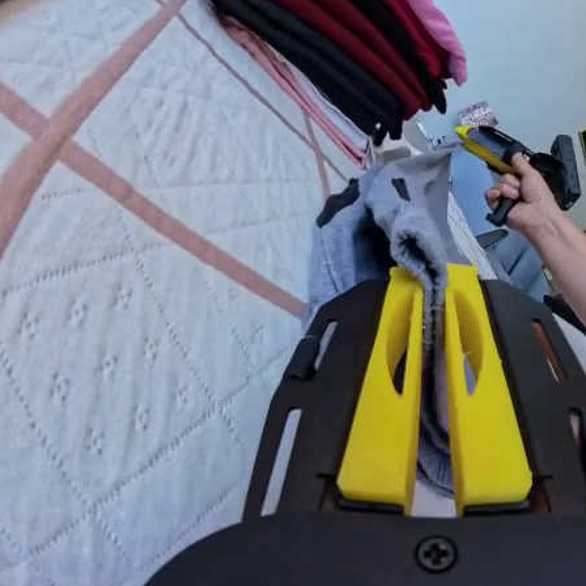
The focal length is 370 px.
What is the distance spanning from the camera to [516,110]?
2393 millimetres

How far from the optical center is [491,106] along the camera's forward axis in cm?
238.3

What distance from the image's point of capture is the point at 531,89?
222.3 cm

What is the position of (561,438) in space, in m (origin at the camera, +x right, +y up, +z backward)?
(0.051, -0.031, -0.056)

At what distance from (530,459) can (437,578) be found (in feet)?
0.10

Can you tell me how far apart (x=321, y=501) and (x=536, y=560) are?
0.130 ft

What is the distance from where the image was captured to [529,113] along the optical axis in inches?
94.23

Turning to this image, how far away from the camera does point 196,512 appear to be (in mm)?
148

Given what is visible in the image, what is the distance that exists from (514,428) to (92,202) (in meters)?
0.21

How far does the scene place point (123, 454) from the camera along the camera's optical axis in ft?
0.46

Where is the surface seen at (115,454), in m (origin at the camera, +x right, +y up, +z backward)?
(-0.075, -0.063, -0.138)

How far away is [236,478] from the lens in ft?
0.56

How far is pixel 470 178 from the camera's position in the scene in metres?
2.44

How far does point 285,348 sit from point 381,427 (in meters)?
0.17

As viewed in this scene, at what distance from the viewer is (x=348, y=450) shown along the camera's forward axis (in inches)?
2.80

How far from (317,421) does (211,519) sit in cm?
11.2

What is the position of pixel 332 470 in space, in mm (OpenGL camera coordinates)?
(6, -35, -68)
